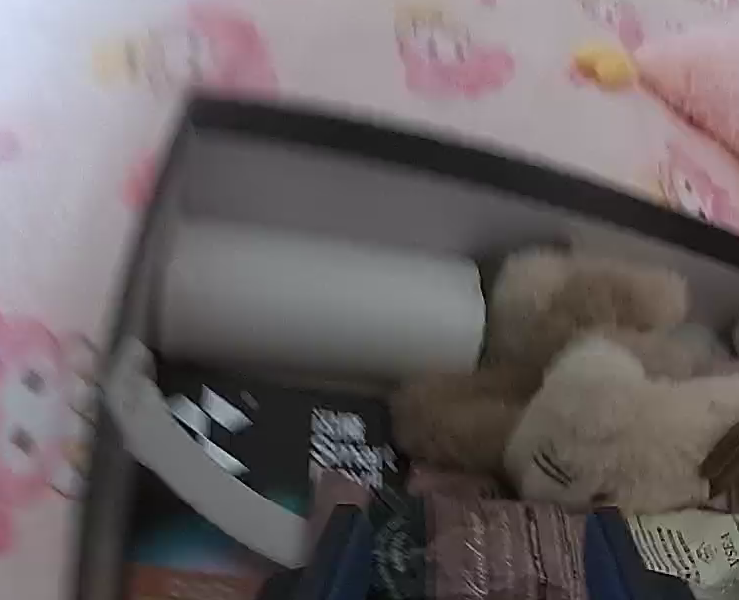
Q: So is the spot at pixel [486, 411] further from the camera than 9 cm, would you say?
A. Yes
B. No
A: A. Yes
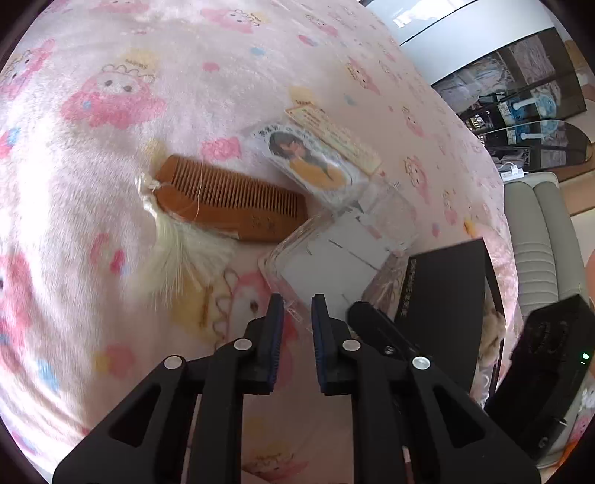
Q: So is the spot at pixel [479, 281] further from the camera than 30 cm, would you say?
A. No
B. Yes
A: A. No
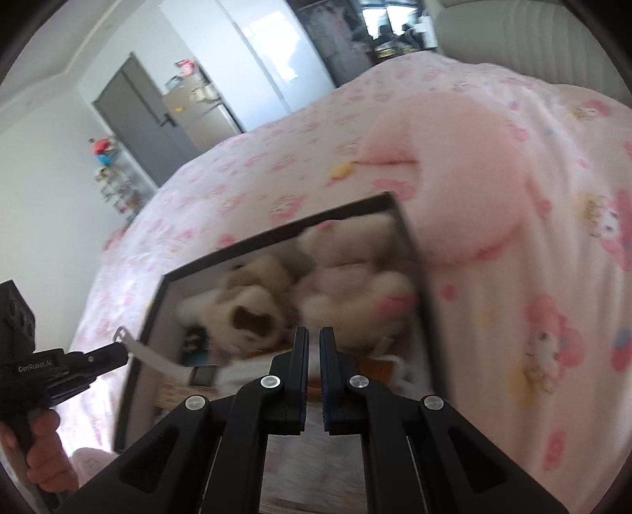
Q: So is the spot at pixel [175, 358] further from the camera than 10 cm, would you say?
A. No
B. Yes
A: B. Yes
